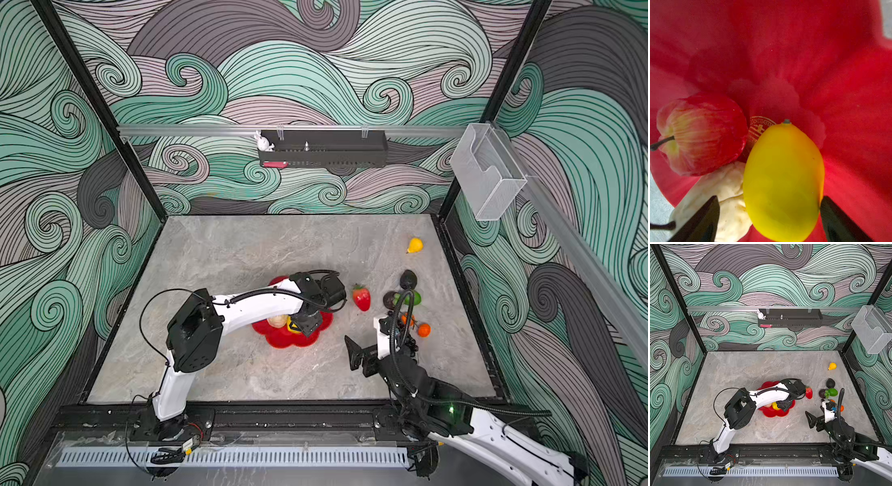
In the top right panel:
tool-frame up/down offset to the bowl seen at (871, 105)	62 mm up
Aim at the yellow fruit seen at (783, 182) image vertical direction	Up
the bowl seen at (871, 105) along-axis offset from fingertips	14 mm
